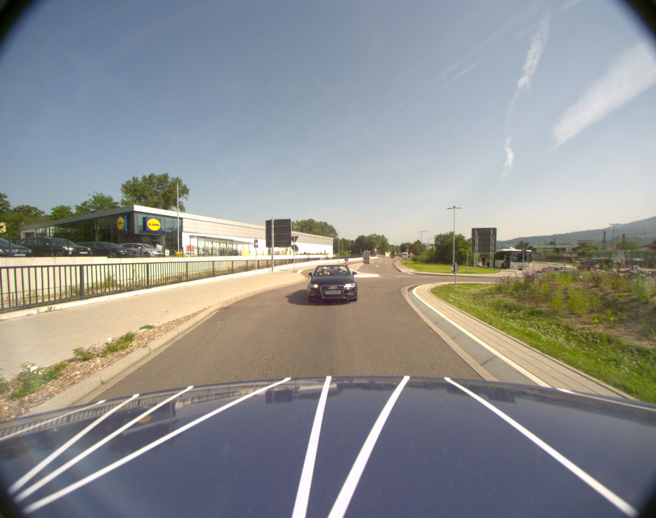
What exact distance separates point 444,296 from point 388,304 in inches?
135

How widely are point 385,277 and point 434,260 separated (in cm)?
3599

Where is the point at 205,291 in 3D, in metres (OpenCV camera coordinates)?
(-6.10, 1.48, 11.39)

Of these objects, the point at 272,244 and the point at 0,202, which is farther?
the point at 0,202

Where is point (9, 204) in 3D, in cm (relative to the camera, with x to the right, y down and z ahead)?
(-7187, -1281, 5180)

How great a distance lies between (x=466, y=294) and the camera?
37.5 feet

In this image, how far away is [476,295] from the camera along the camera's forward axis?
10.5m

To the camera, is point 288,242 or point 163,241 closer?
point 288,242

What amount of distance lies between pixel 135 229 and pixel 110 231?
5388mm

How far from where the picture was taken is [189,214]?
37.4 meters

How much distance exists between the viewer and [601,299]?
597 centimetres

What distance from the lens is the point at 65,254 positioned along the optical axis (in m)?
14.3

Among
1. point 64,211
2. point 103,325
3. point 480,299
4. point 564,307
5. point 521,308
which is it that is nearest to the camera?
point 103,325

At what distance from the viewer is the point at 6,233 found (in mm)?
54045

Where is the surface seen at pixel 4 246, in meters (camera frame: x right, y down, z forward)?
(-16.42, -0.77, 11.63)

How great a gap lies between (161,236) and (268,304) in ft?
111

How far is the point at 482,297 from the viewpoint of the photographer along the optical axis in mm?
9658

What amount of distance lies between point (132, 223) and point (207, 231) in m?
10.9

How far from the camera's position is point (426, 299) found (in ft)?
28.8

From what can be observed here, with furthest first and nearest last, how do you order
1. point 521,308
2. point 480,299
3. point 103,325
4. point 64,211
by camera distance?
point 64,211 → point 480,299 → point 521,308 → point 103,325

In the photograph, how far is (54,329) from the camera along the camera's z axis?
5.49 metres

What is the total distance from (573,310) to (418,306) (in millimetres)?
3567
